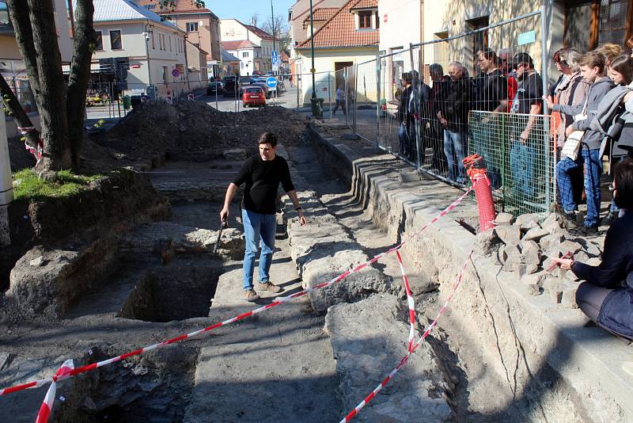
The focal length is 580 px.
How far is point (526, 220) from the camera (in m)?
5.238
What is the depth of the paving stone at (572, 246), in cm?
427.0
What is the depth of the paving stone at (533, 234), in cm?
466.0
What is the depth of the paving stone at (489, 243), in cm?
491.4
